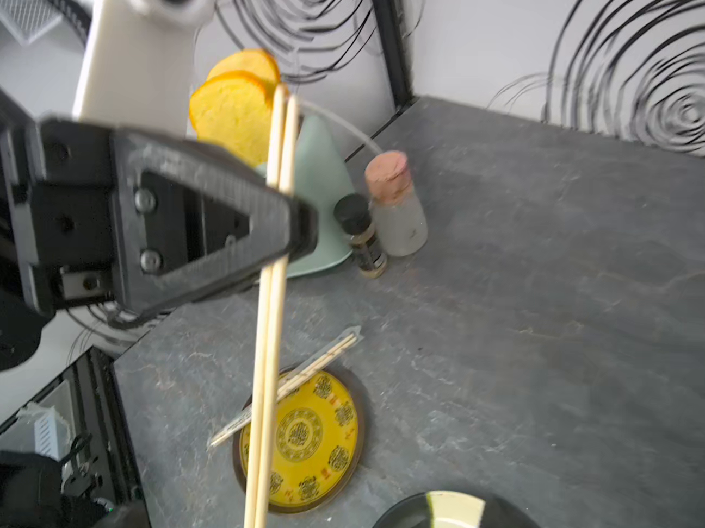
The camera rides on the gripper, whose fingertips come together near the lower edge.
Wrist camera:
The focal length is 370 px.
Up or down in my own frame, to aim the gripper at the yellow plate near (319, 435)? It's down.
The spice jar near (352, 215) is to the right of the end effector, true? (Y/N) Y.
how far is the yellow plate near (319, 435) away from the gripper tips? 30.1 centimetres, roughly.
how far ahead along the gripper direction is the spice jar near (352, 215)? Approximately 34.2 centimetres.
